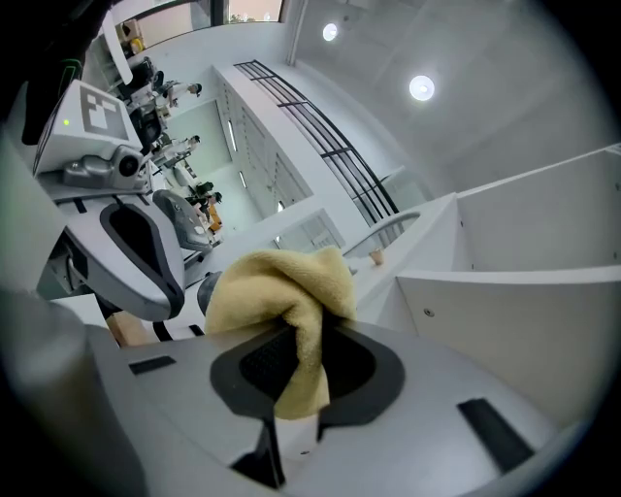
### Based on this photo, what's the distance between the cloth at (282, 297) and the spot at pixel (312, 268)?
roughly 2.6 cm

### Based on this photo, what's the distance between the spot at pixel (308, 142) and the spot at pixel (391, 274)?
roughly 244.6 cm

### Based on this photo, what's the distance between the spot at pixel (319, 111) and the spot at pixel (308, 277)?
roughly 367.7 cm

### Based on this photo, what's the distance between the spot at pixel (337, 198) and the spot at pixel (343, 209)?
roughly 17.1 cm

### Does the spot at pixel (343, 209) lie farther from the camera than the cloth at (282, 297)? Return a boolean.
true

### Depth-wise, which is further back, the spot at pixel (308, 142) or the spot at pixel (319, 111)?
the spot at pixel (319, 111)

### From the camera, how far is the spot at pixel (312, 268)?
roughly 9.1 cm

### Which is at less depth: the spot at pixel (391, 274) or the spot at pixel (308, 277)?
the spot at pixel (308, 277)

